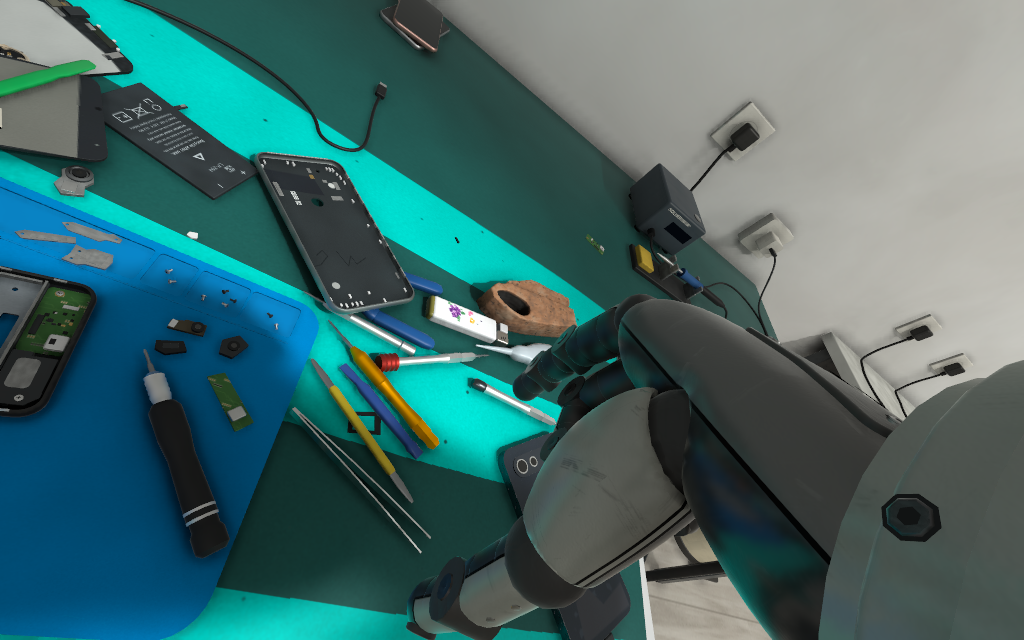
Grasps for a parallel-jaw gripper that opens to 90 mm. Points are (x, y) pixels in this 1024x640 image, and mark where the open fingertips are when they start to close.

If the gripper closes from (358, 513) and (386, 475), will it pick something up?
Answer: Yes

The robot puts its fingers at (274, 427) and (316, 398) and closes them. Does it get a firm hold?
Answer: No

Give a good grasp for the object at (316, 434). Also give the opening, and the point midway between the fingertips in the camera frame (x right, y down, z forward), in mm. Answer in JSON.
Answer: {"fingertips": [[339, 496], [374, 460]], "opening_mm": 31, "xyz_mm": [-97, 100, 272]}

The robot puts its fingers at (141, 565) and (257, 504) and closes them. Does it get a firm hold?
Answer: Yes

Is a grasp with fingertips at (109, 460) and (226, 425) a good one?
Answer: Yes

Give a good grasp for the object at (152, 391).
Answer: [[131, 465], [216, 436]]

